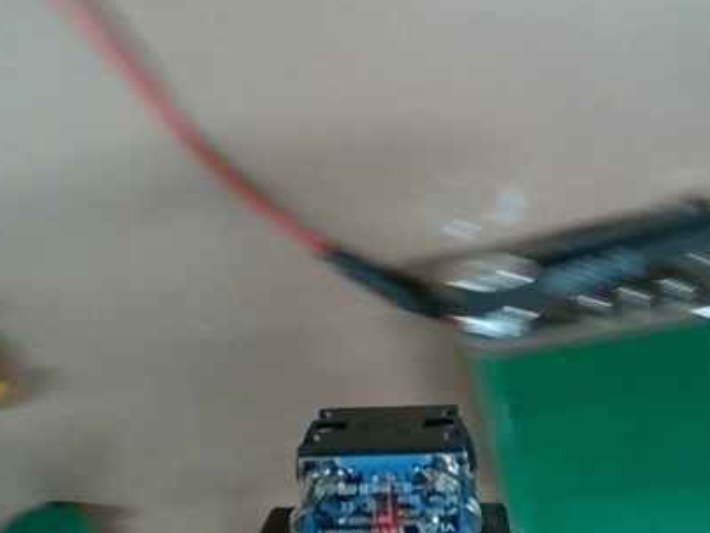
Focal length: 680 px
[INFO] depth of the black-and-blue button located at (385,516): 13.0 centimeters
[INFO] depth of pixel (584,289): 22.8 centimeters
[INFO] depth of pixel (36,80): 28.4 centimeters
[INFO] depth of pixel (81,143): 29.0 centimeters
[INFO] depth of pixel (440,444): 13.7 centimeters
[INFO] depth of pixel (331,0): 26.5 centimeters
